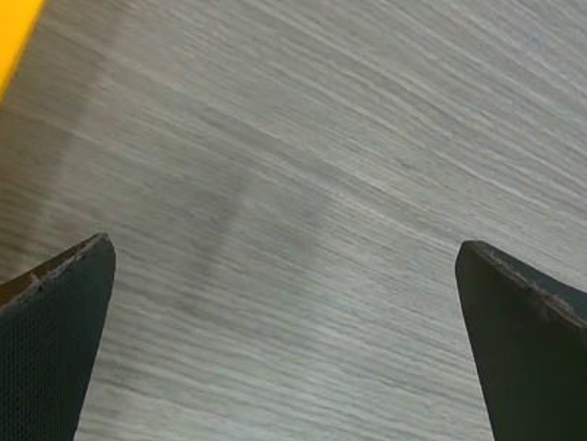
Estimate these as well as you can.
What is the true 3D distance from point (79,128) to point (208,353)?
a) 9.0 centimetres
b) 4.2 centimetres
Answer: a
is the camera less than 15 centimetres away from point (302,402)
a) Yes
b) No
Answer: b
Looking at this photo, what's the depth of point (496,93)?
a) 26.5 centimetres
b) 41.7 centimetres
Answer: a
